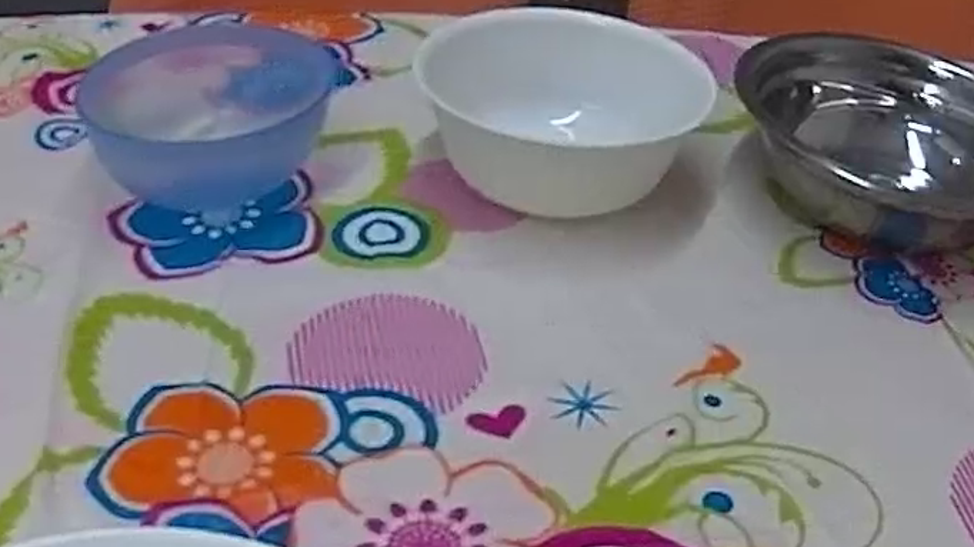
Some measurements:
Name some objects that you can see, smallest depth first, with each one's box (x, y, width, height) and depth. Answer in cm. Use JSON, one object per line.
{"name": "blue plastic bowl", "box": [76, 21, 261, 189], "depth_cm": 39.8}
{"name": "white bowl", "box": [414, 7, 303, 212], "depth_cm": 44.3}

